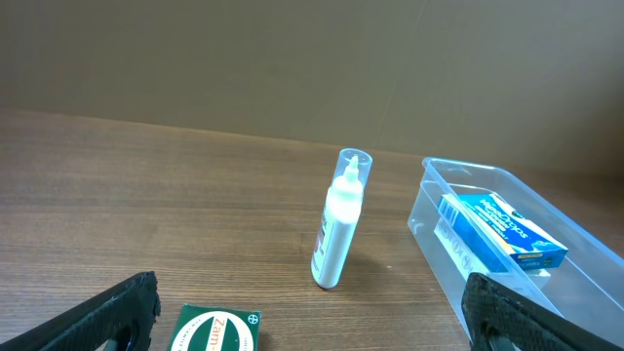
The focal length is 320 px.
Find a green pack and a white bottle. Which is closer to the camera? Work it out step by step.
Green pack: pixel (213, 330), depth ≈ 22.7 cm
White bottle: pixel (345, 193), depth ≈ 27.5 cm
Compare the depths: 22.7 < 27.5
Closer: green pack
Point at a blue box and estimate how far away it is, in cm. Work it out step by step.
Pixel: (531, 248)
Endpoints: (444, 196), (540, 267)
Apparent size = √((540 - 444)² + (267 - 196)²) = 119 px
Actual size ≈ 11.8 cm
Distance from the camera = focal length × actual size / apparent size = 320 × 11.8 / 119 = 31.7 cm
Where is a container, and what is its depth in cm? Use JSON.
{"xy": [577, 289], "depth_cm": 31.1}
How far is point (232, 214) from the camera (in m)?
0.386
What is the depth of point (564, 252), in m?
0.317
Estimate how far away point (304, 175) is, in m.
0.508
